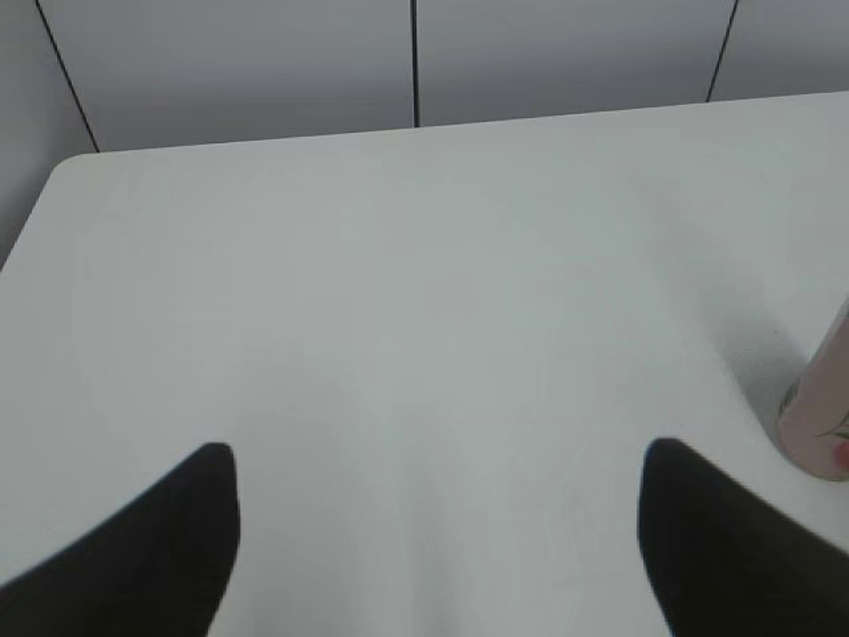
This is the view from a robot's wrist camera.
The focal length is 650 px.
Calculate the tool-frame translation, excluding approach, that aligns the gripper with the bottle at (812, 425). The sideways and vertical offset from the gripper's axis to the bottle at (812, 425) is 22.8 centimetres to the right and 13.8 centimetres down.
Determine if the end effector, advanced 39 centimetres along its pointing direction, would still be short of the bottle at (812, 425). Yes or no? No.
